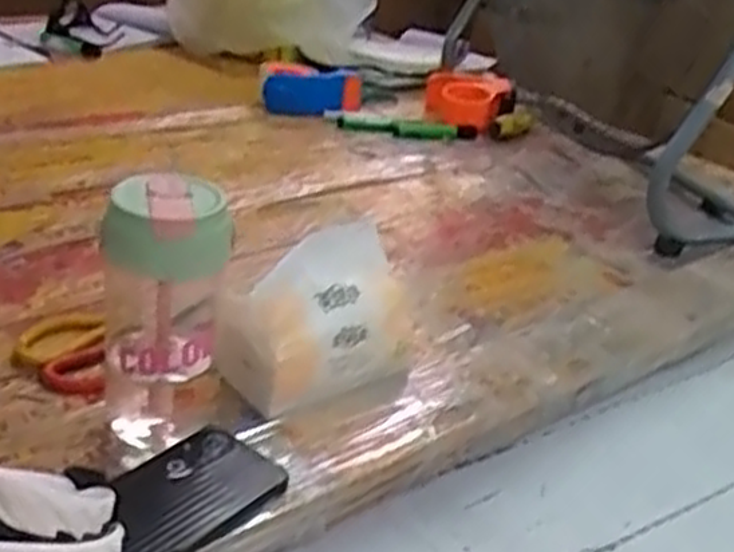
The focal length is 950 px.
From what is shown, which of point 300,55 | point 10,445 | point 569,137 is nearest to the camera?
point 10,445

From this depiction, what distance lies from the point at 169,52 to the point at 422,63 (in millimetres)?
441

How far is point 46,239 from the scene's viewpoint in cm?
95.8

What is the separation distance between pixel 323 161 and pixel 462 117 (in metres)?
0.304

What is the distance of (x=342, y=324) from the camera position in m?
0.743

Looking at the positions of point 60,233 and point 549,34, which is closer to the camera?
point 60,233

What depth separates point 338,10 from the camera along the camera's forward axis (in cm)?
164.5

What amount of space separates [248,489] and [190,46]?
3.843 ft

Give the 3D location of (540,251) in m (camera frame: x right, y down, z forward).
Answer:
(0.199, -0.028, 1.096)

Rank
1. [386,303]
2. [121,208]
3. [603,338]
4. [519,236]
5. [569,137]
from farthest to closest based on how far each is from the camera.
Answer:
[569,137] → [519,236] → [603,338] → [386,303] → [121,208]

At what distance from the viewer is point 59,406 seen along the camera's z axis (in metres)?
0.711

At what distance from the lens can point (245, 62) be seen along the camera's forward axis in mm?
1589

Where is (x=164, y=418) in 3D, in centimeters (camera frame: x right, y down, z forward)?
(-15.2, 10.7, 71.0)

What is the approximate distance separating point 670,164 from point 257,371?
580mm

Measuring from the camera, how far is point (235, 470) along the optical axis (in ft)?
2.119

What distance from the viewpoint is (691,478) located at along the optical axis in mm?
795

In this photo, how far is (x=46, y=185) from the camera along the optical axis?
1.070m

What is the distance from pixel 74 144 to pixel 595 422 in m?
0.712

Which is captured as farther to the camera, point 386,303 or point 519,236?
point 519,236

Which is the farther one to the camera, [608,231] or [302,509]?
[608,231]

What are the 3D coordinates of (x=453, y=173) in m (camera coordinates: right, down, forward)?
(0.117, -0.139, 1.297)

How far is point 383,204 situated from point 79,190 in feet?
1.170

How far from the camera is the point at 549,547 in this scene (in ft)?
2.309
